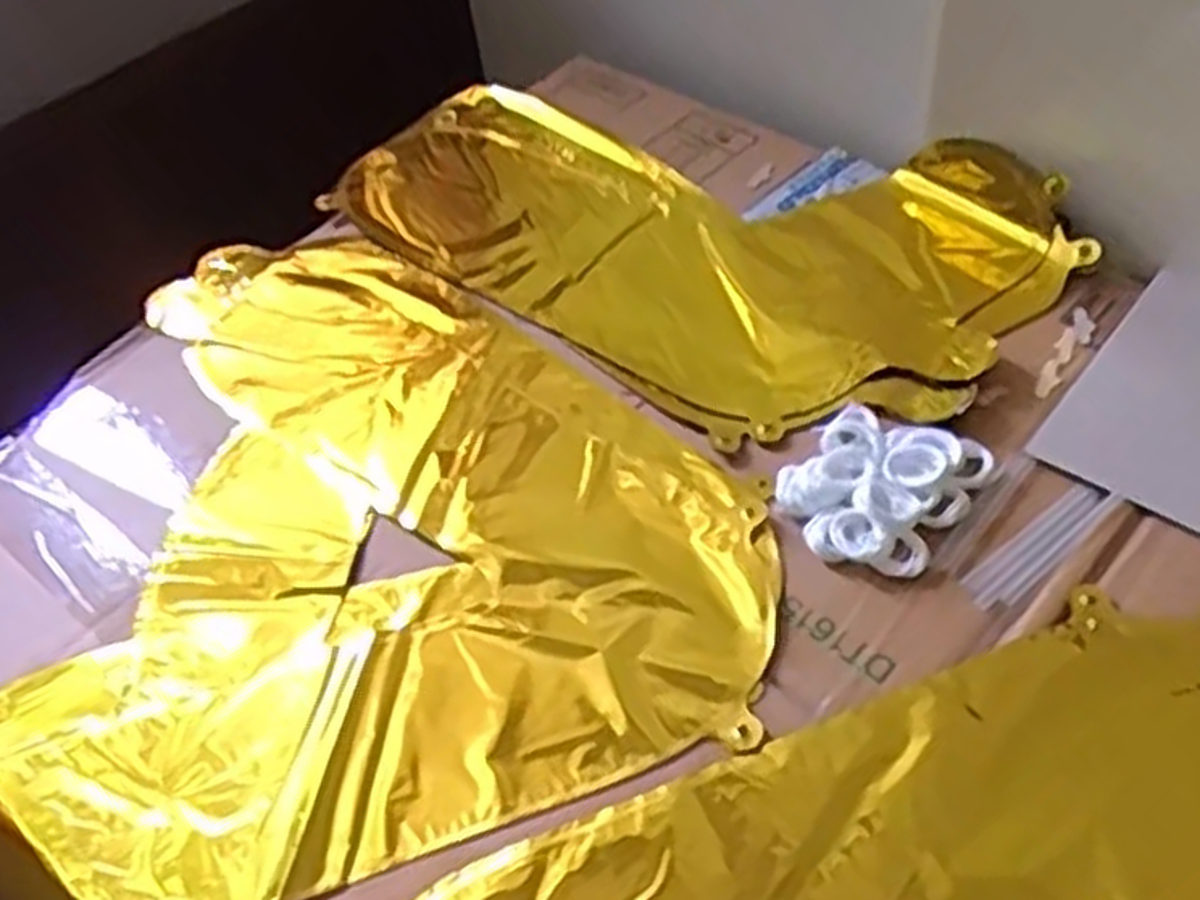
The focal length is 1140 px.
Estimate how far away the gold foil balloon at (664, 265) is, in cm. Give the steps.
Edges: (320, 207), (1062, 295)
Real size ≈ 43.6 cm
Apparent size = sqrt((1062 - 320)^2 + (295 - 207)^2) = 747 px
Distance from the camera = focal length * real size / apparent size = 1140 * 43.6 / 747 = 66.5 cm
